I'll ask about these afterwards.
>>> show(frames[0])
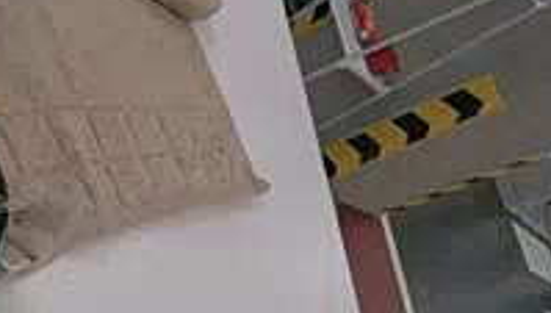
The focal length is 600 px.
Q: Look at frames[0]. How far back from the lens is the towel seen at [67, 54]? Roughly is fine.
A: Roughly 0.3 m.
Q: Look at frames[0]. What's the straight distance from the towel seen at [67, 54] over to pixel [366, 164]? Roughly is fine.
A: I get 2.1 m.
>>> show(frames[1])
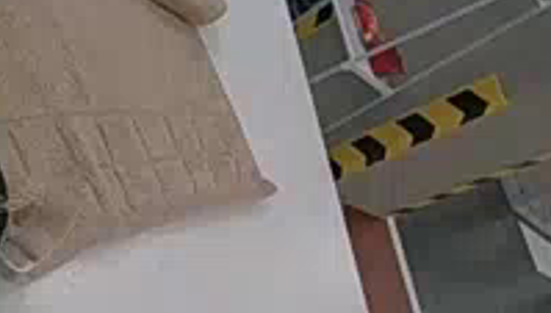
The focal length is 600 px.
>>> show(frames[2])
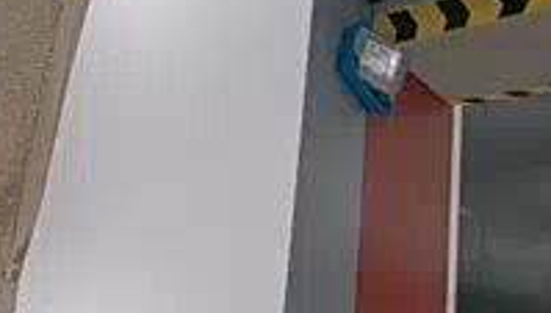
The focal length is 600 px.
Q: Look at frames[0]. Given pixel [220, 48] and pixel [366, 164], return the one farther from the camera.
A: It's pixel [366, 164].
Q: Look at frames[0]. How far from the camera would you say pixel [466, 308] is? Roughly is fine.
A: I'd estimate 3.8 m.
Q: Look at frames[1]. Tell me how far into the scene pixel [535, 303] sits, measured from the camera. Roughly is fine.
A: Depth: 5.5 m.
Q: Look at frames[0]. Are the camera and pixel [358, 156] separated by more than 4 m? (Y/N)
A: N
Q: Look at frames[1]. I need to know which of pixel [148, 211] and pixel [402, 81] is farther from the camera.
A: I think pixel [402, 81].
